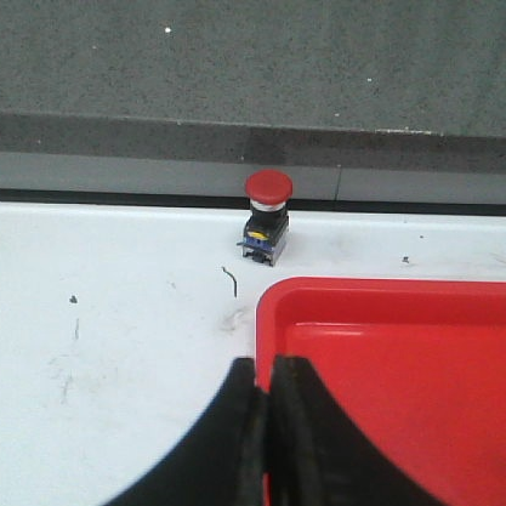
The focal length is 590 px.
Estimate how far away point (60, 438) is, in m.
0.392
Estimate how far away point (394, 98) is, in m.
0.530
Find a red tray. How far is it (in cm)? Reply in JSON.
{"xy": [495, 388], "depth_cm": 43.8}
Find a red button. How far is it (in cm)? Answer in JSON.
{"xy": [268, 187], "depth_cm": 46.6}
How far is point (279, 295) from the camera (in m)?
0.450
